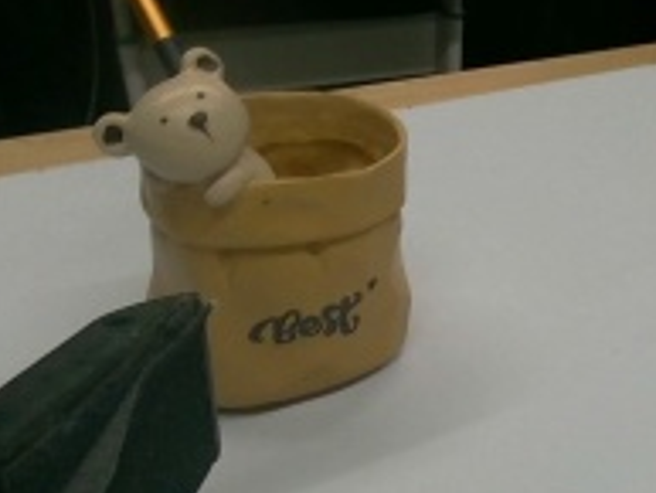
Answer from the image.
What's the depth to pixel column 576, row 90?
That's 47.7 cm.
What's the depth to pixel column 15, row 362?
That's 26.8 cm.
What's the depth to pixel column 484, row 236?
That's 32.1 cm.
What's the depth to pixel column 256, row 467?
That's 21.8 cm.
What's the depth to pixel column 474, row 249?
That's 31.2 cm.
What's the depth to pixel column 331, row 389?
That's 24.3 cm.
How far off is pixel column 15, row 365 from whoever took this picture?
26.7 cm from the camera.
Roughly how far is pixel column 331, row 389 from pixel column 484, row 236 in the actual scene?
Best guess: 11.5 cm.
